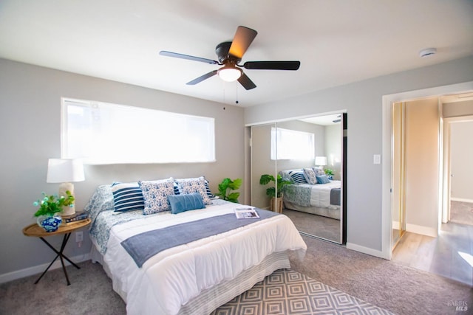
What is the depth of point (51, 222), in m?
2.127
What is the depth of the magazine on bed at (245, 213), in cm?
249.4
